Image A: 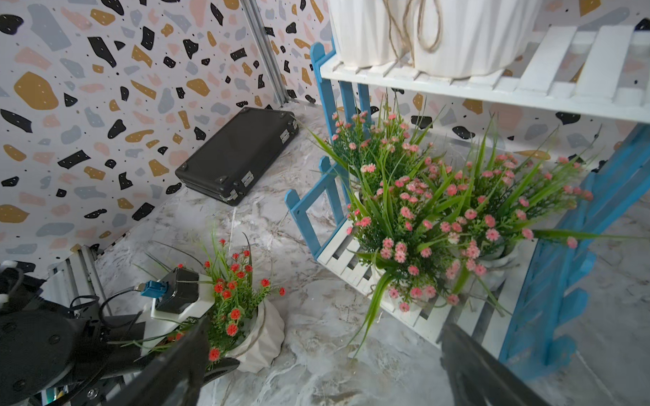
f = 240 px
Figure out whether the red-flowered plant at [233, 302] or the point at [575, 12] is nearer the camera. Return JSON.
{"estimate": "red-flowered plant at [233, 302]"}
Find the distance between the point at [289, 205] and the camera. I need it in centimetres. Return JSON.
{"estimate_cm": 32.6}
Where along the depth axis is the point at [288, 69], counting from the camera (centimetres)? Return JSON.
{"estimate_cm": 80.1}
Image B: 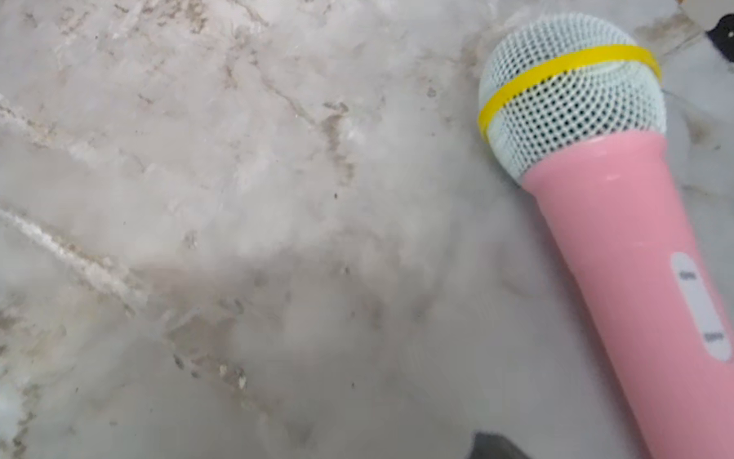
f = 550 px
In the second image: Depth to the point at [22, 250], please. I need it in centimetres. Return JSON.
{"estimate_cm": 17.1}
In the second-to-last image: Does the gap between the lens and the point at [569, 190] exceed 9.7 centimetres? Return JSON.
{"estimate": true}
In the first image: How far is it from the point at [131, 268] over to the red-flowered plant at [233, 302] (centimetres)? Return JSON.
{"estimate_cm": 43.4}
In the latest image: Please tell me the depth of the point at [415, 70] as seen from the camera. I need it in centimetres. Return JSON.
{"estimate_cm": 23.9}
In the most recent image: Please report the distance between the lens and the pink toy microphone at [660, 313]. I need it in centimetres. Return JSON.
{"estimate_cm": 17.4}
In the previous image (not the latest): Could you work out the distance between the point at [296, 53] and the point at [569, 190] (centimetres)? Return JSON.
{"estimate_cm": 72.3}
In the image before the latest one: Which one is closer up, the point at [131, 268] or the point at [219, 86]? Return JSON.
{"estimate": "point at [131, 268]"}
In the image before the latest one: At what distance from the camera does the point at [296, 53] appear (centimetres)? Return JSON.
{"estimate_cm": 72.9}
